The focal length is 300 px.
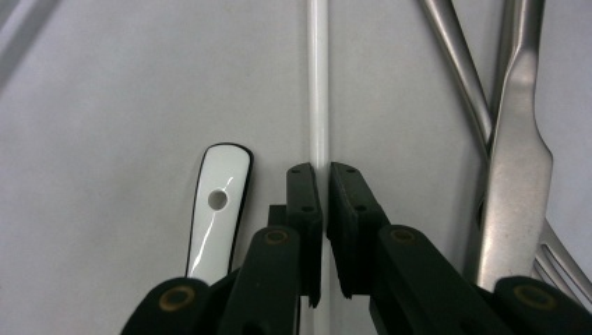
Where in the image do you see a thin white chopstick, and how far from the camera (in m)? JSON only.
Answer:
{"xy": [319, 84], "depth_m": 0.109}

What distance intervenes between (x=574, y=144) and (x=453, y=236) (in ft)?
0.184

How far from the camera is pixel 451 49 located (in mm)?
106

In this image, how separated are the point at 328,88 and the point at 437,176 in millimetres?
51

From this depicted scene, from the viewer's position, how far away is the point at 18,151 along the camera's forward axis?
10.9 centimetres

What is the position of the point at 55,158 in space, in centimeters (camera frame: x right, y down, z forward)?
(-8.8, -0.3, 11.0)

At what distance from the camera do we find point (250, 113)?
0.361ft

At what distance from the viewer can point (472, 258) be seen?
0.365ft

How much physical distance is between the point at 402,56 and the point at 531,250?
0.263ft

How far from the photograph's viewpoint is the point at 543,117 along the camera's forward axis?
0.362 ft

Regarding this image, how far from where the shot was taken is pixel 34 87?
109mm

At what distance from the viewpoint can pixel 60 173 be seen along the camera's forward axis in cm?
11.0

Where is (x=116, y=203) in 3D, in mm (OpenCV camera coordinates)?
(-65, 13, 110)

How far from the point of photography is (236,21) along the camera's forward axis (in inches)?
4.32

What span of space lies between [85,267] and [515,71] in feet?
0.547

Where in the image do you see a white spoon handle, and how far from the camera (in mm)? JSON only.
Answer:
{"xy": [218, 210], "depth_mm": 100}
